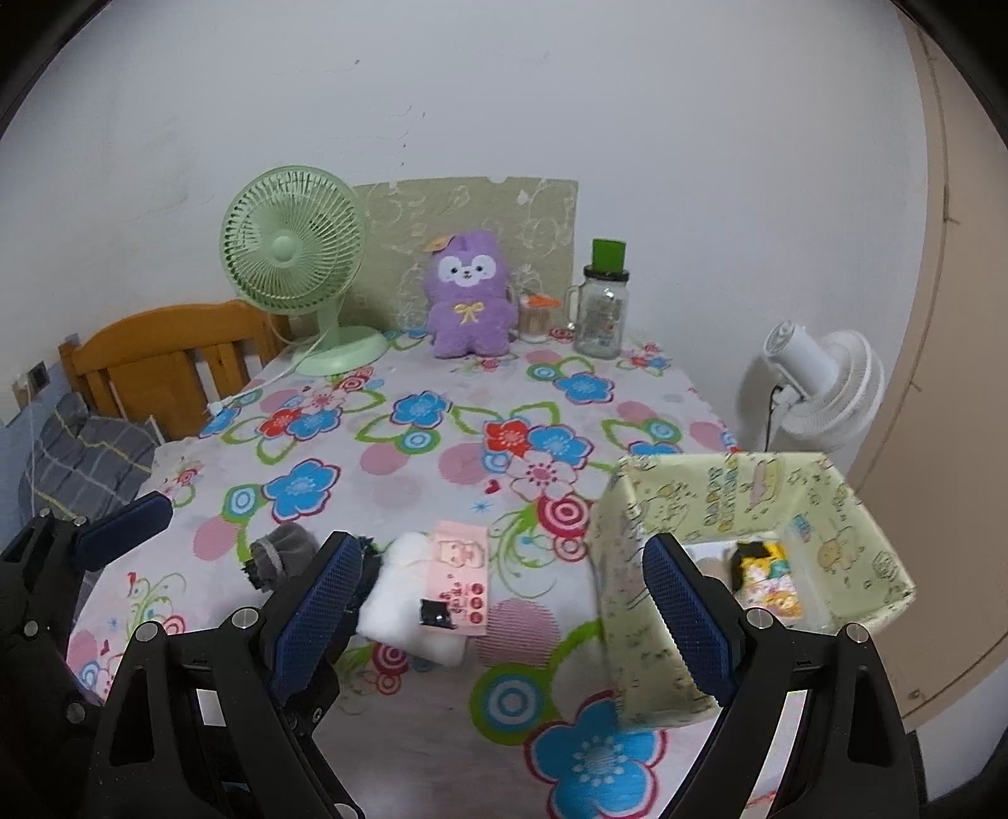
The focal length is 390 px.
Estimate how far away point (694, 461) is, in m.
0.23
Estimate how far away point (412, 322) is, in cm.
70.1
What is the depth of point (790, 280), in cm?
63.2
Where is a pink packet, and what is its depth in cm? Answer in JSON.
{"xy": [457, 576], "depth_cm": 24.7}
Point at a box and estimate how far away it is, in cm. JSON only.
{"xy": [646, 661], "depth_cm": 14.7}
